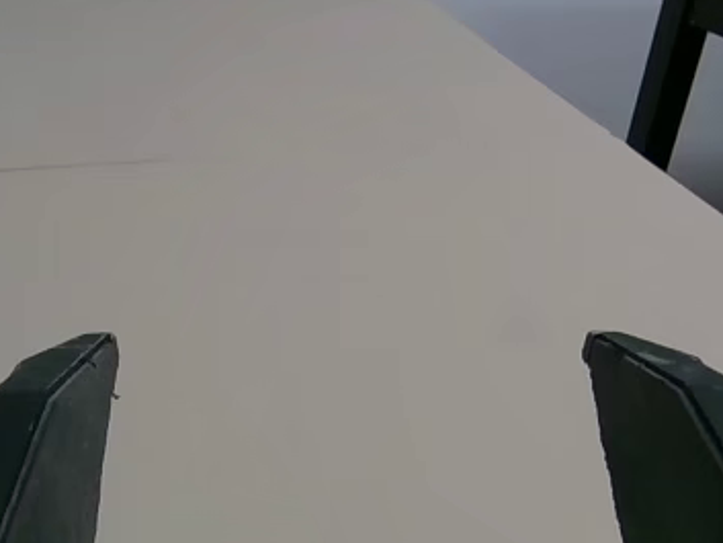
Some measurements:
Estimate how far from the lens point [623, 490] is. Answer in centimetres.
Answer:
11.3 cm
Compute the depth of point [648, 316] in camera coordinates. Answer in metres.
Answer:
0.347 m
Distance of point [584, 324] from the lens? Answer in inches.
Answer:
13.3 in
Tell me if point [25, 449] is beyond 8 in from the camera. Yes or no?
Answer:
no
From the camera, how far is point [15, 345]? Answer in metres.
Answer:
0.297 m
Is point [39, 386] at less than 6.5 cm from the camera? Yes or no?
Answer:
no
